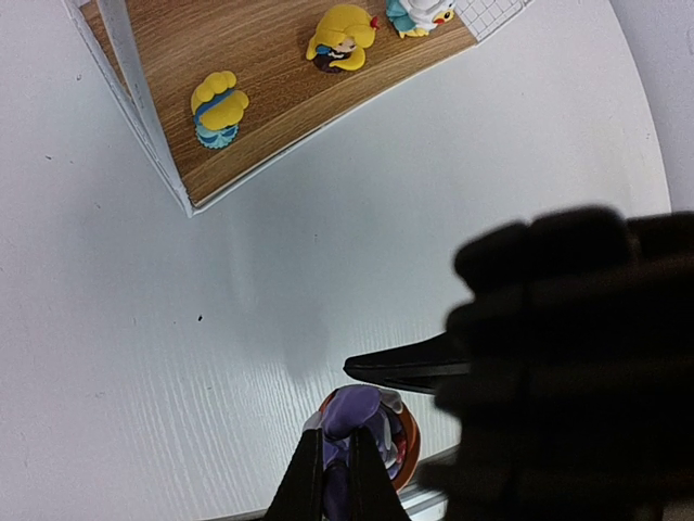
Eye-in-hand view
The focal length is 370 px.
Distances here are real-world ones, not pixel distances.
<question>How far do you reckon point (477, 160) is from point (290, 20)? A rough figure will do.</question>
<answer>Taking depth into account, point (477, 160) and point (290, 20) are 191 mm apart.</answer>
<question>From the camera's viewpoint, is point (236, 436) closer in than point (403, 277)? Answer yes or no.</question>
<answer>yes</answer>
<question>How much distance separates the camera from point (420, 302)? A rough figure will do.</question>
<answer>In this image, the depth of point (420, 302) is roughly 271 mm.</answer>
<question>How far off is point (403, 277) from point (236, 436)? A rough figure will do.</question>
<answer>From point (236, 436) to point (403, 277) it is 165 mm.</answer>
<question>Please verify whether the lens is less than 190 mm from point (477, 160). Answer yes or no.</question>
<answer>no</answer>
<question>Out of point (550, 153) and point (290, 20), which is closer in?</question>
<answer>In the comparison between point (550, 153) and point (290, 20), the closer to the camera is point (290, 20).</answer>
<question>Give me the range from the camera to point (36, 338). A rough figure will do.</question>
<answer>The z-distance from the camera to point (36, 338) is 186 mm.</answer>
